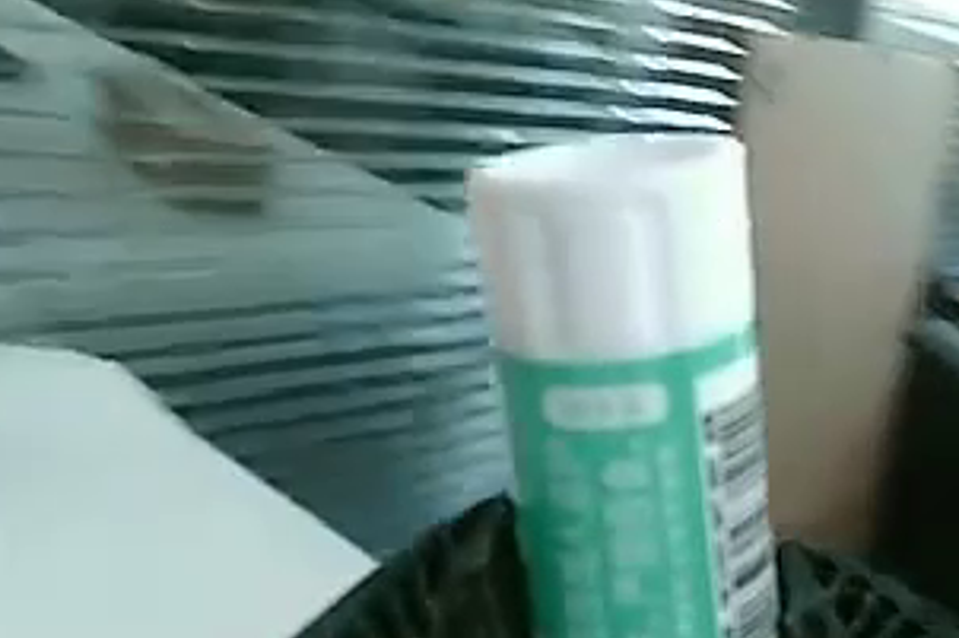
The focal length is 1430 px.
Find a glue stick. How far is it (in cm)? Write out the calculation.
Pixel: (639, 607)
Endpoints: (522, 552), (769, 530)
Apparent span = sqrt((769 - 522)^2 + (552 - 530)^2) = 248 px
Physical span: about 2.1 cm
Depth = focal length * physical span / apparent span = 1430 * 2.1 / 248 = 12.1 cm
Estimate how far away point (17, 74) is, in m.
0.73
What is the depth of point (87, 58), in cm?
75.9
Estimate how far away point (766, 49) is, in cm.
109.1
